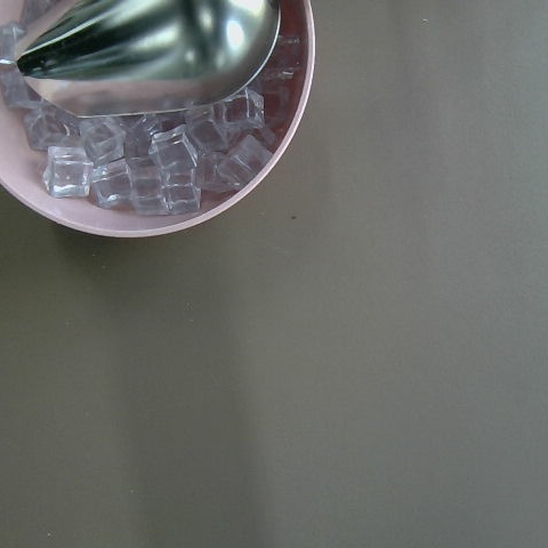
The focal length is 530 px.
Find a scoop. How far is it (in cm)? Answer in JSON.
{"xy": [99, 57], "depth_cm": 28.3}
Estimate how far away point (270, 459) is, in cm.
38.3
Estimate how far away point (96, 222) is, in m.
0.301
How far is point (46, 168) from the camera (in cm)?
31.9
